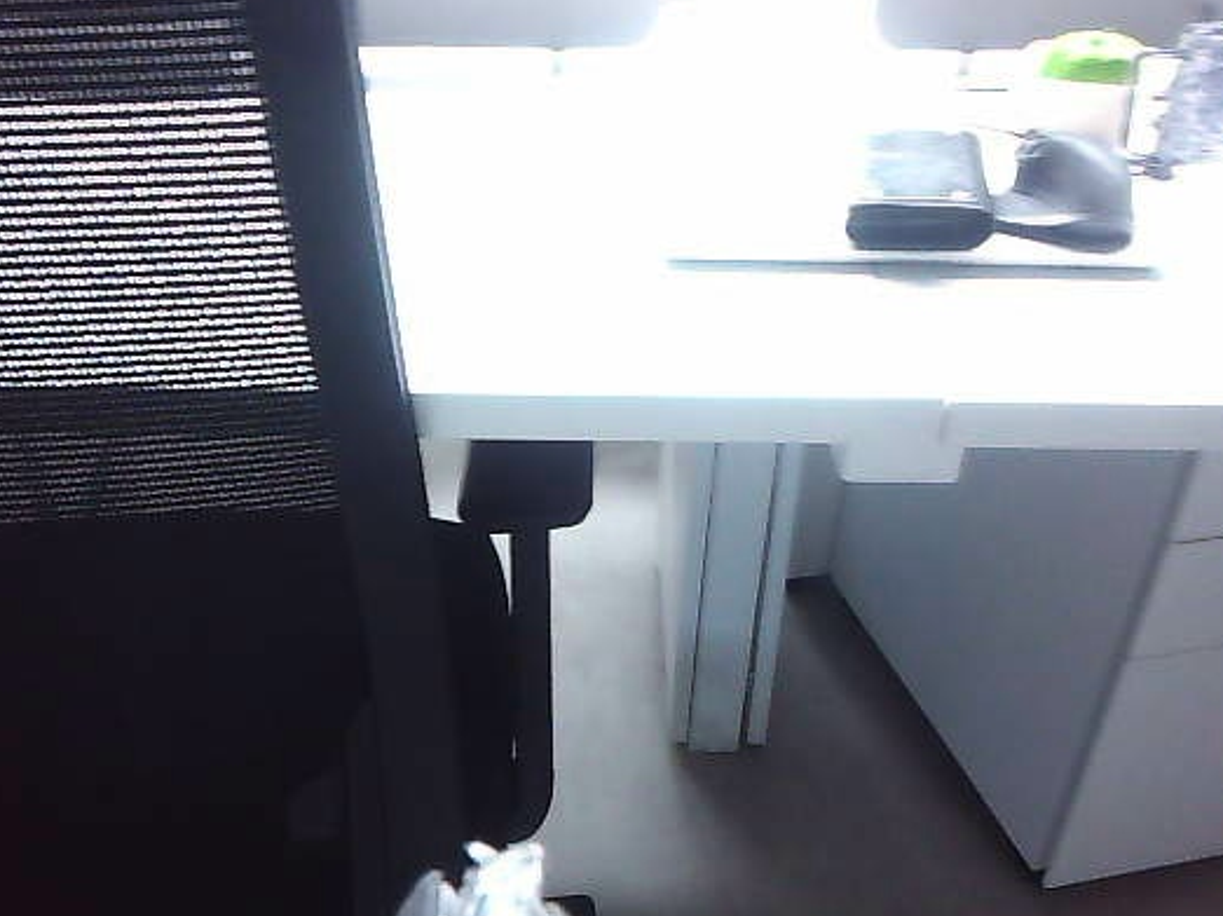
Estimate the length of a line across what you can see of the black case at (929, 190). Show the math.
True size ≈ 7.4 cm
Edges: (865, 190), (987, 190)
Apparent size = 987 - 865 = 122 px
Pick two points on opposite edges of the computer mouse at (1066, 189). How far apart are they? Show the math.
True size ≈ 7.4 cm
Edges: (1016, 178), (1130, 205)
Apparent size = sqrt((1130 - 1016)^2 + (205 - 178)^2) = 117 px
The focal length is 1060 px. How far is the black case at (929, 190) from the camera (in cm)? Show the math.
Distance = focal length * true size / apparent size = 1060 * 7.4 / 122 = 64.3 cm
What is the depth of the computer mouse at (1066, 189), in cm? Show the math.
Distance = focal length * true size / apparent size = 1060 * 7.4 / 117 = 67.0 cm
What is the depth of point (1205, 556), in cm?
100.5
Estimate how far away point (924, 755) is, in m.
1.416
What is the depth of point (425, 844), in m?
0.595
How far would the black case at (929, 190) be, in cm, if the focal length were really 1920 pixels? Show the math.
Distance = focal length * true size / apparent size = 1920 * 7.4 / 122 = 116.5 cm
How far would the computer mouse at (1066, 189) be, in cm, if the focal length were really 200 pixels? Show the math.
Distance = focal length * true size / apparent size = 200 * 7.4 / 117 = 12.6 cm
